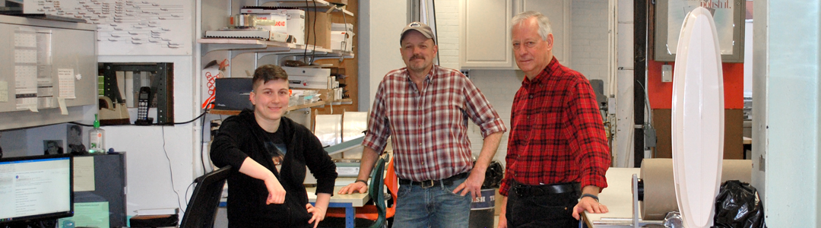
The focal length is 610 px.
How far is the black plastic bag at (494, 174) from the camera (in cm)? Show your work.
Edge pixels: (496, 161), (489, 188)
Actual span ≈ 24.3 cm
Apparent span = √((496 − 489)² + (188 − 161)²) = 28 px
Distance from the camera = focal length × actual span ÷ apparent span = 610 × 24.3 ÷ 28 = 529.4 cm
